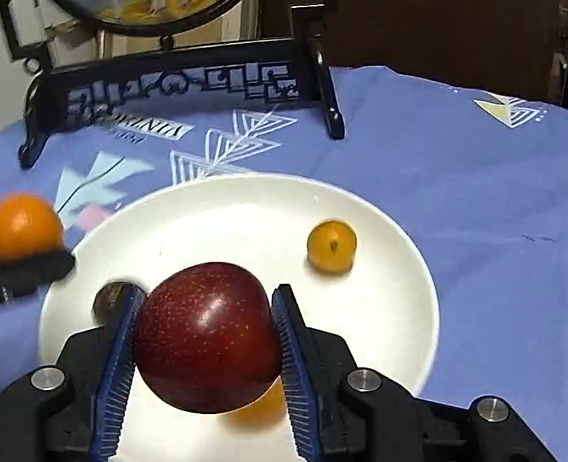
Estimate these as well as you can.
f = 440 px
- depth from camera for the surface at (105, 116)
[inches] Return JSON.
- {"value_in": 20.3}
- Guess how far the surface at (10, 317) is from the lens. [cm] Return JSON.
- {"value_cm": 28.9}
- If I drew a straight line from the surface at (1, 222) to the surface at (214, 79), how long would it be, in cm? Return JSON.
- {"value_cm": 38.8}
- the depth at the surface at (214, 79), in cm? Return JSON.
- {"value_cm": 50.0}
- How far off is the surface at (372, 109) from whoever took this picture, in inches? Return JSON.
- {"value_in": 20.7}
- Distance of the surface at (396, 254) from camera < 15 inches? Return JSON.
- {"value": true}
